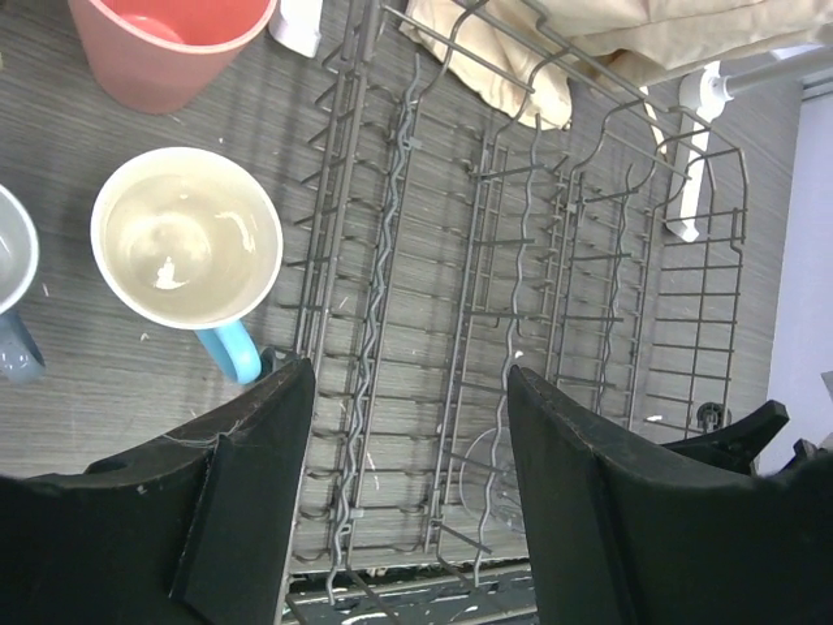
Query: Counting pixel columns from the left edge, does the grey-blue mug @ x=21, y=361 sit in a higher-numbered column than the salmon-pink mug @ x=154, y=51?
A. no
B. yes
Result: A
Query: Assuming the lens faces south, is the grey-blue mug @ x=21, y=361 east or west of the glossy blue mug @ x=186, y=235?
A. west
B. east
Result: B
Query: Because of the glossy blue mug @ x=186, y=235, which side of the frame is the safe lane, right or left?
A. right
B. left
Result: A
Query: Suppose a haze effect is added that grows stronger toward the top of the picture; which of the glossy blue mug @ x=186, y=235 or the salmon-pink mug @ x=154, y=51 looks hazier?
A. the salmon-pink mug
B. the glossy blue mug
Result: A
